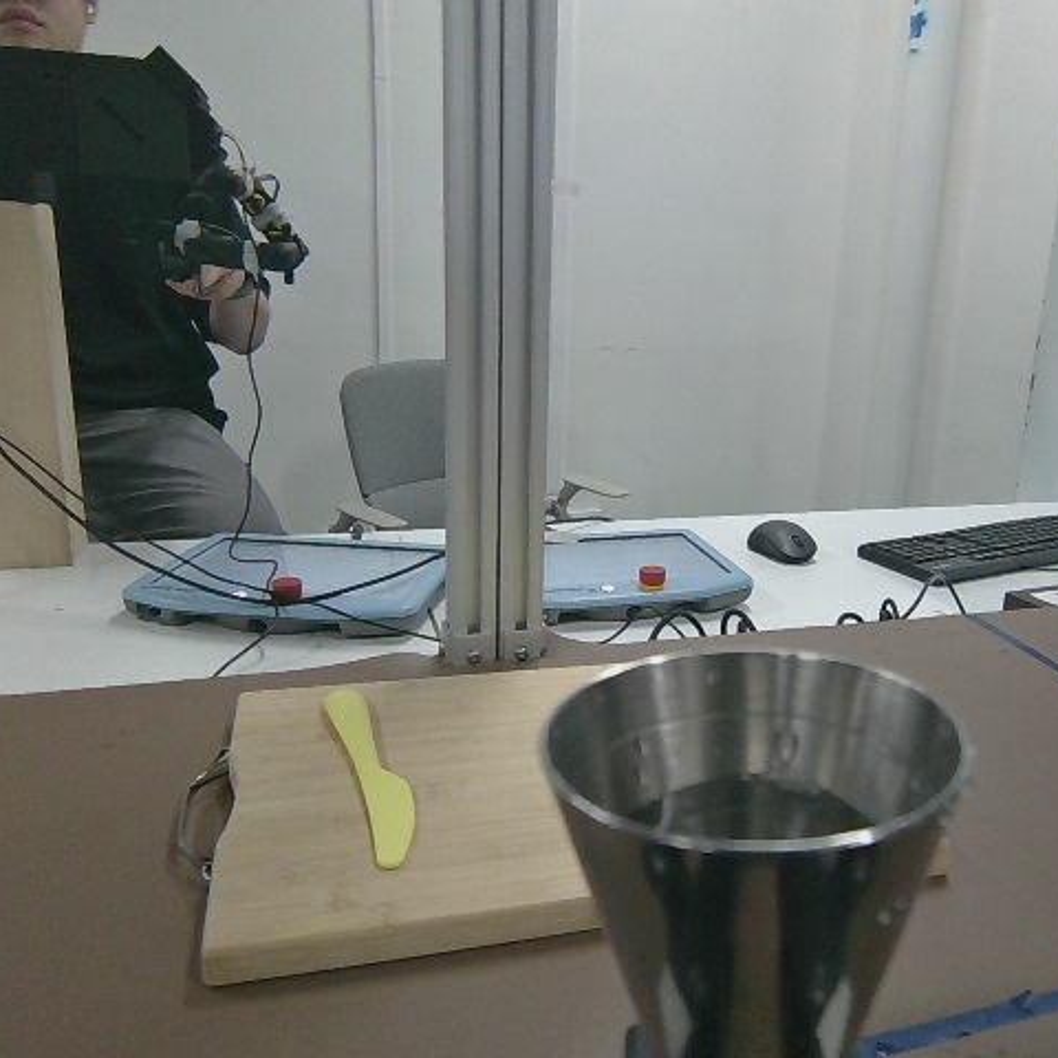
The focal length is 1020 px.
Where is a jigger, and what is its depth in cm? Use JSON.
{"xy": [754, 799], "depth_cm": 14.3}
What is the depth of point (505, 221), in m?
0.615
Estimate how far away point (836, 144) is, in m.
2.736
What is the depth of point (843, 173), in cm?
277.1
